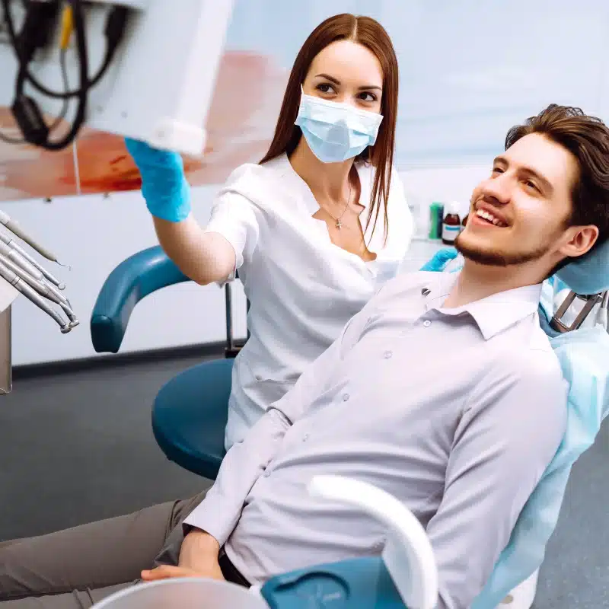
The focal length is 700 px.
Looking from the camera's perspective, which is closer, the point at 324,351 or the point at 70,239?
the point at 324,351

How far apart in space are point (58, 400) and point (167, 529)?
5.38 feet

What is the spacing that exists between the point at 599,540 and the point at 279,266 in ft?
4.28

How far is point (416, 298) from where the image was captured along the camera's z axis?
1164mm

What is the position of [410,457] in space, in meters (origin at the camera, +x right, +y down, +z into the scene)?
(0.14, 0.21, 0.95)

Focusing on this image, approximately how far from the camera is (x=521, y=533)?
918 millimetres

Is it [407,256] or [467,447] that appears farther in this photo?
[407,256]

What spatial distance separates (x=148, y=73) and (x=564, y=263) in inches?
30.3

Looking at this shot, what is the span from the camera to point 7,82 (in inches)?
21.0

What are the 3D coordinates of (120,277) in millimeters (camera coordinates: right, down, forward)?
(-382, -56, 1456)

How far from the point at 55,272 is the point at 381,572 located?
215 cm

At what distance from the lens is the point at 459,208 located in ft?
8.04

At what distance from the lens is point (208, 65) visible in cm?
54

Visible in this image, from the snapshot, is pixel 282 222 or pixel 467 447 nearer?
pixel 467 447

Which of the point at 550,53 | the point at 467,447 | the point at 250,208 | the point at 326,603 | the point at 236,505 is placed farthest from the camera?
the point at 550,53

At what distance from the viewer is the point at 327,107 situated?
1.32m

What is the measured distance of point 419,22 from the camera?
8.91 ft

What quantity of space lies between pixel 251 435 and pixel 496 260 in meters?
0.48

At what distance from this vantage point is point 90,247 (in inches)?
104

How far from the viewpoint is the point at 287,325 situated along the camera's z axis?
1.41 m

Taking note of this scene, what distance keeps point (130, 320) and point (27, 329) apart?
1.26 ft

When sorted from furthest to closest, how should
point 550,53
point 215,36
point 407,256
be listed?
point 550,53 → point 407,256 → point 215,36

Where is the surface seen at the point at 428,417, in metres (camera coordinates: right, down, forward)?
(0.17, 0.15, 0.95)
